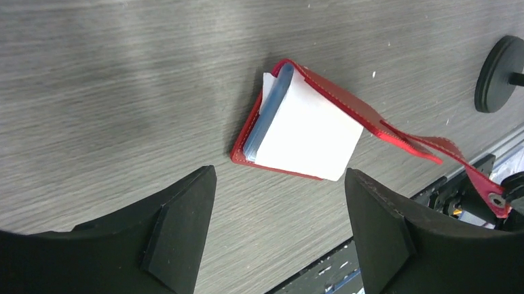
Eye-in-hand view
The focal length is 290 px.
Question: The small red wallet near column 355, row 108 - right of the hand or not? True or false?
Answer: True

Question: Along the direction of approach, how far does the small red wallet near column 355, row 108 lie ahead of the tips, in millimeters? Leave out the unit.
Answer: 43

